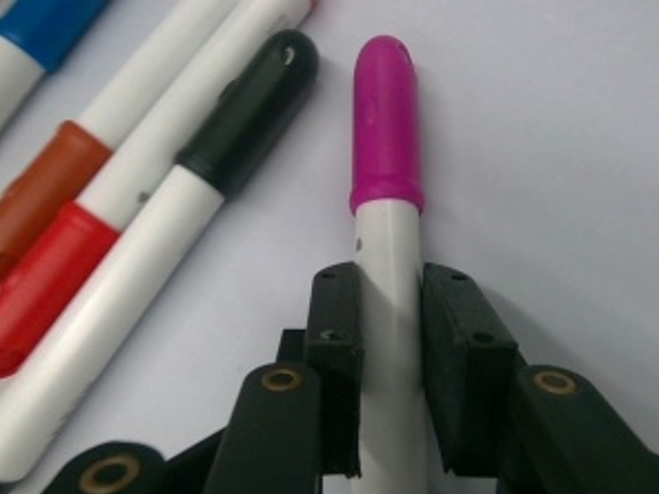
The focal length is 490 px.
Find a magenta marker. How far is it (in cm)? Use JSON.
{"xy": [388, 192], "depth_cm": 9.3}
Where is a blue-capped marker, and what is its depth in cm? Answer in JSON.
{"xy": [41, 27], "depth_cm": 13.9}
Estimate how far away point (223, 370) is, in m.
0.117
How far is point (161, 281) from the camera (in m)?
0.118
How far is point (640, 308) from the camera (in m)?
0.109
